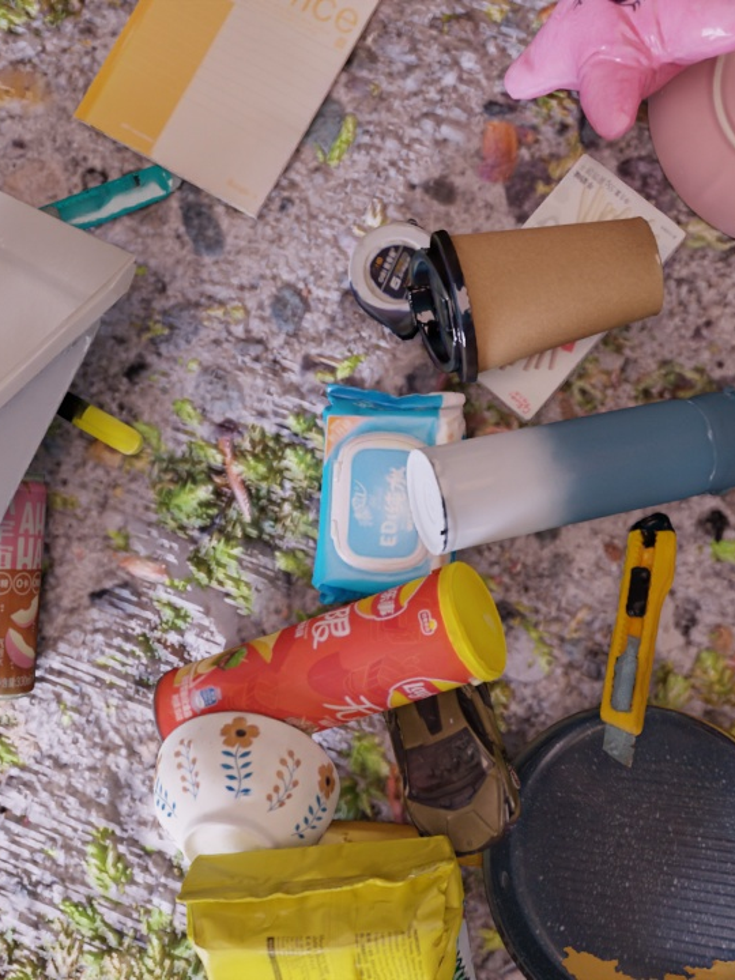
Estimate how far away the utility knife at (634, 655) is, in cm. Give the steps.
Edge pixels: (658, 513), (616, 761)
Actual size parallel to the image plane ~ 15.3 cm
Size in pixels = sqrt((658 - 616)**2 + (761 - 513)**2) = 252 px
Focal length ~ 1250 px
Depth = focal length * actual size / size in pixels = 1250 * 15.3 / 252 = 75.9 cm
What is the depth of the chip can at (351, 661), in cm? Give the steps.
Edge pixels: (155, 714), (499, 614)
Actual size parallel to the image plane ~ 21.8 cm
Size in pixels = sqrt((499 - 155)**2 + (714 - 614)**2) = 358 px
Depth = focal length * actual size / size in pixels = 1250 * 21.8 / 358 = 76.1 cm
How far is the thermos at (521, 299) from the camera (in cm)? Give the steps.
Edge pixels: (411, 308), (664, 292)
Actual size parallel to the image plane ~ 15.2 cm
Size in pixels = sqrt((664 - 411)**2 + (308 - 292)**2) = 254 px
Depth = focal length * actual size / size in pixels = 1250 * 15.2 / 254 = 74.8 cm
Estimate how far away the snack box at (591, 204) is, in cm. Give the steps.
Edge pixels: (637, 192), (478, 382)
Actual size parallel to the image plane ~ 15.9 cm
Size in pixels = sqrt((637 - 478)**2 + (382 - 192)**2) = 248 px
Depth = focal length * actual size / size in pixels = 1250 * 15.9 / 248 = 80.1 cm
